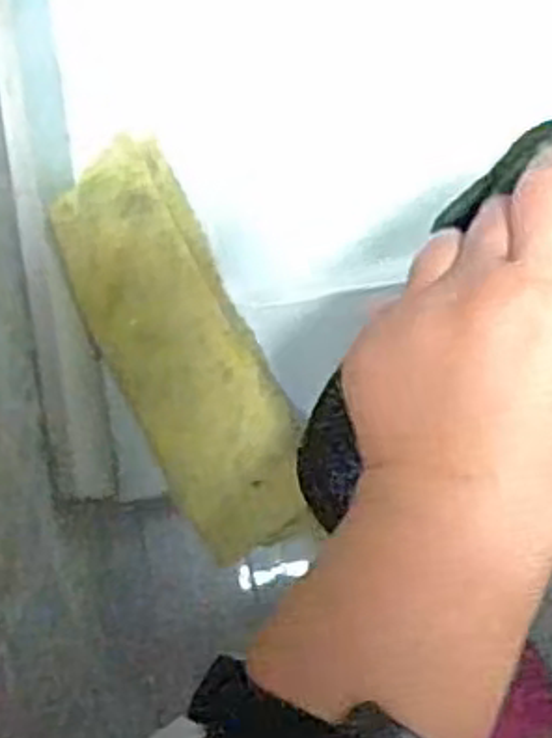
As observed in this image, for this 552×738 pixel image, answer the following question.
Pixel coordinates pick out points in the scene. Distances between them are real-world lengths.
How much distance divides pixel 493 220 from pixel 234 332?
0.177m

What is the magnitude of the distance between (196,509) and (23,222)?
141 mm

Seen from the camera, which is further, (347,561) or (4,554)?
(4,554)

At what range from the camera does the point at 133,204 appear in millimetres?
487

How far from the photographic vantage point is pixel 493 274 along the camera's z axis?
1.020 ft

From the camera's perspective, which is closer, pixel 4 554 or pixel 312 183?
pixel 4 554

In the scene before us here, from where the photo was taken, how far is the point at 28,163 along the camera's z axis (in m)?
0.469

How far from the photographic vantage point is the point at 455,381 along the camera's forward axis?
0.296 meters

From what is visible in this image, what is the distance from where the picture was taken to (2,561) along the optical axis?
0.382 metres

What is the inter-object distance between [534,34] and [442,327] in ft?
1.359

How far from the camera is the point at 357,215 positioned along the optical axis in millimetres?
605

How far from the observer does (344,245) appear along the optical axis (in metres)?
0.563

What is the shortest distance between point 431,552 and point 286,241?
0.324 meters

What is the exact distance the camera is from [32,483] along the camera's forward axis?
425 mm

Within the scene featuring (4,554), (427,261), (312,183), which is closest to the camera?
(427,261)

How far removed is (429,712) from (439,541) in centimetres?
4.6

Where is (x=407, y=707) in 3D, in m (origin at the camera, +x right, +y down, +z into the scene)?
(0.034, 0.088, 0.271)

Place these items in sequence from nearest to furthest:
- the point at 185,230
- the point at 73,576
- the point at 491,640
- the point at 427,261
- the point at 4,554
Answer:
the point at 491,640 → the point at 427,261 → the point at 4,554 → the point at 73,576 → the point at 185,230

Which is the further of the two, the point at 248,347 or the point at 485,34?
the point at 485,34

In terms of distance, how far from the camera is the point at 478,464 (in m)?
0.290

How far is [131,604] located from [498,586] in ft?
0.785

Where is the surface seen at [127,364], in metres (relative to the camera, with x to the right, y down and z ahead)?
(-0.066, -0.002, 0.490)

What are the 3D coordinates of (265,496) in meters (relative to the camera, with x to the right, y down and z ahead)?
(-0.004, 0.056, 0.468)
